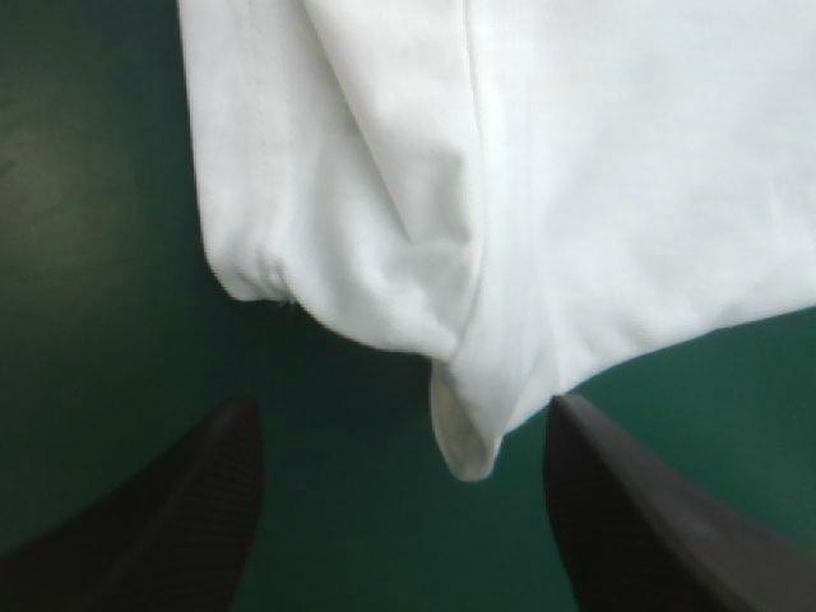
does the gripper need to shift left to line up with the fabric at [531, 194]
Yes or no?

No.

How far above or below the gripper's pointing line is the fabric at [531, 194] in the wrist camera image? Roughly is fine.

Shift 4 centimeters up to line up.

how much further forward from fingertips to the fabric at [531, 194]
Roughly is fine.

About 5 centimeters, forward only.

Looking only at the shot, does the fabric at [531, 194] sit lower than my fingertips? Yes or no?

No.

